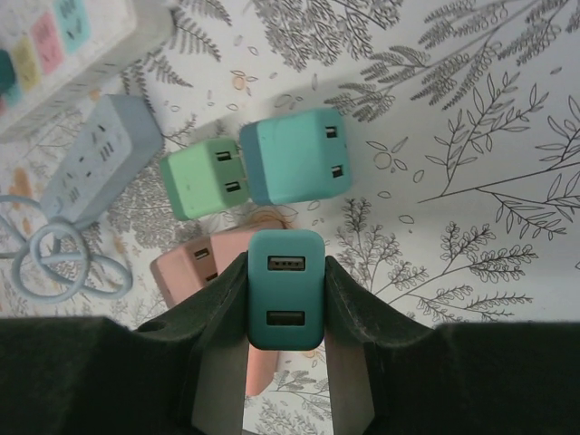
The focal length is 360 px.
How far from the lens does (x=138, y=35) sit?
0.202 metres

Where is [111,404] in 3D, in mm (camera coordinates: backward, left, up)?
(-43, 22, -23)

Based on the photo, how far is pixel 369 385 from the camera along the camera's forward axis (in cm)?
6.1

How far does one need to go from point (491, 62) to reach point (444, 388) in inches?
5.23

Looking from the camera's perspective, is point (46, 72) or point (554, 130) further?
point (46, 72)

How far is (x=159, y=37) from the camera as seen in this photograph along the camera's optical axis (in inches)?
8.47

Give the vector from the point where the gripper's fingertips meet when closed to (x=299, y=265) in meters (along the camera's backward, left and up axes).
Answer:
(0.030, -0.004, 0.003)

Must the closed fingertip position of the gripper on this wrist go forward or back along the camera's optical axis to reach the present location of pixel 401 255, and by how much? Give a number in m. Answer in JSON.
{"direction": "forward", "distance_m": 0.022}

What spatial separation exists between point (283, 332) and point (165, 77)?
0.191 metres

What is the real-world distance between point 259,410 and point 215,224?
14.4 centimetres

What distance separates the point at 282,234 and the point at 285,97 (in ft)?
0.310

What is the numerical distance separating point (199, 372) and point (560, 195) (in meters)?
0.137

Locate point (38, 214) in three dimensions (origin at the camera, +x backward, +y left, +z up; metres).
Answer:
(-0.412, 0.295, 0.002)

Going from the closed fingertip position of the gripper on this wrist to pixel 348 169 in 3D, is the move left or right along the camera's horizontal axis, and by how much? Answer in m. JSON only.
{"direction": "right", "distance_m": 0.029}

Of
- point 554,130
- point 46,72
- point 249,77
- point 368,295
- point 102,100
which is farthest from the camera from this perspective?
point 46,72

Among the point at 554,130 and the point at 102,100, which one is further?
the point at 102,100

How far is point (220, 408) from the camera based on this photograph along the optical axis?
8.7cm

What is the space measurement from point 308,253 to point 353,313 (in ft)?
0.120

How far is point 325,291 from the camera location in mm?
120

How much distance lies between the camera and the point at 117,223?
313mm

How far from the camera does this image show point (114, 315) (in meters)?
0.362

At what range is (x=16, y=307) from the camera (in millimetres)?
553

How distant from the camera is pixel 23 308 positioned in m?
0.536

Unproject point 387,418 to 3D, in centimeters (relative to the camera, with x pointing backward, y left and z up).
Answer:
(-6.1, -1.7, -3.5)

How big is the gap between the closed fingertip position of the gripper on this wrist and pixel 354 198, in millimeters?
52

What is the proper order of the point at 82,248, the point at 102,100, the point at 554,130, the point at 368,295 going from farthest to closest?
1. the point at 82,248
2. the point at 102,100
3. the point at 554,130
4. the point at 368,295

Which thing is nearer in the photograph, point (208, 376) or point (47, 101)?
point (208, 376)
